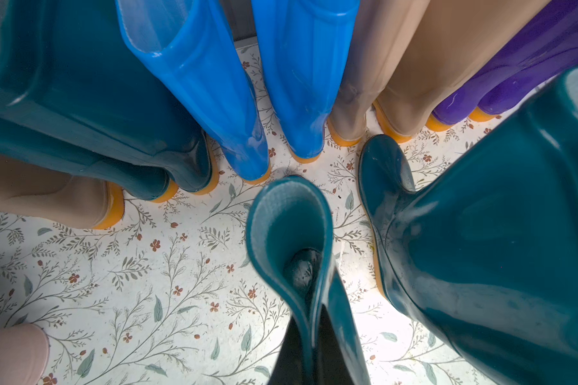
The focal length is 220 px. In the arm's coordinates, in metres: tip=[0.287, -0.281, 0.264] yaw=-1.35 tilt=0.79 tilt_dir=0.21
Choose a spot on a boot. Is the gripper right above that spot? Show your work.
Boot: pixel (495, 255)
Spot straight below the gripper: (306, 281)
Error right in the image ≈ 0.114 m
Error up in the image ≈ 0.024 m
Image right, in the arm's axes = (cos(yaw), sin(yaw)) = (cos(-1.35), sin(-1.35)) = (0.219, -0.976)
Image up, in the arm's axes = (-sin(yaw), cos(yaw)) = (0.976, 0.219)
Move = error right × image right + error up × image up = 0.114 × (0.219, -0.976) + 0.024 × (0.976, 0.219) = (0.048, -0.106) m
Target = tip + move = (0.287, -0.281) + (0.048, -0.106) = (0.335, -0.387) m
Length of the move = √(0.048² + (-0.106)²) = 0.116 m
Lined up (within 0.02 m)? 0.116 ≥ 0.02, so no
